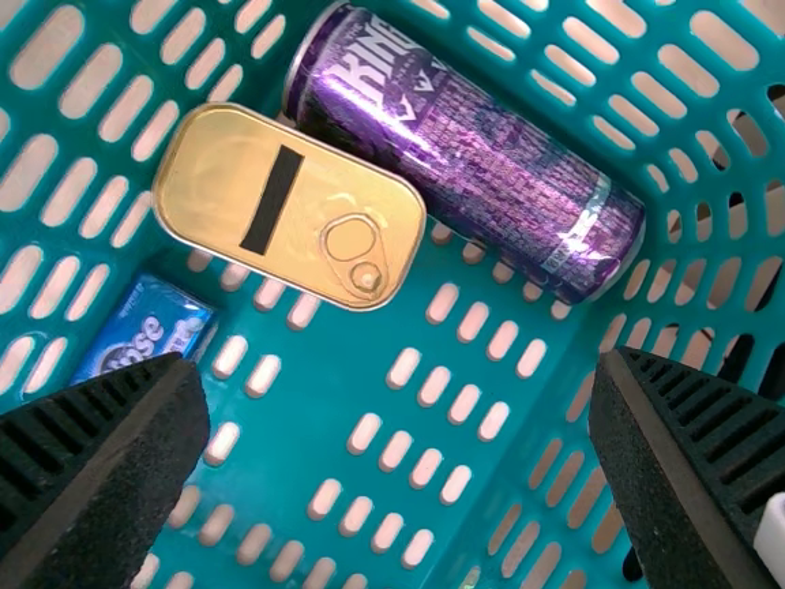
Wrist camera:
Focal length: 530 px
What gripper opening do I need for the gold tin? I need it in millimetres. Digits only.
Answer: 56
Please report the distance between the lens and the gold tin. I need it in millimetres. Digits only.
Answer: 205
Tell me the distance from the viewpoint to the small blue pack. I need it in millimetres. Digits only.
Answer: 225
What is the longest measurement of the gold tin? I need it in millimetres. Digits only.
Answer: 101
